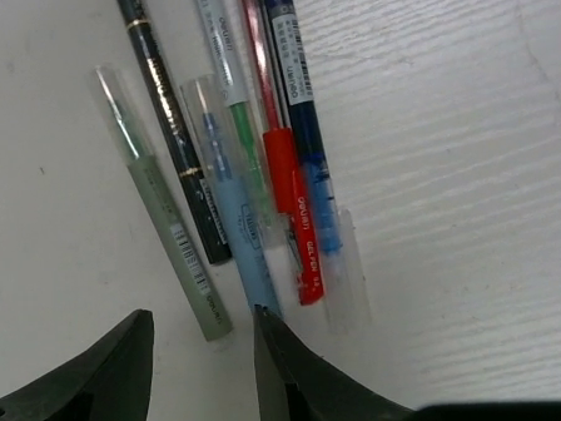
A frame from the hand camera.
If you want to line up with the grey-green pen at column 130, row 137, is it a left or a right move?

left

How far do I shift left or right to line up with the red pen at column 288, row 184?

3.0 cm to the right

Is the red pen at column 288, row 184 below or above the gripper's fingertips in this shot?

above

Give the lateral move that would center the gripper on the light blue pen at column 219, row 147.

0.5 cm to the right

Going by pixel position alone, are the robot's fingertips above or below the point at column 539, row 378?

above

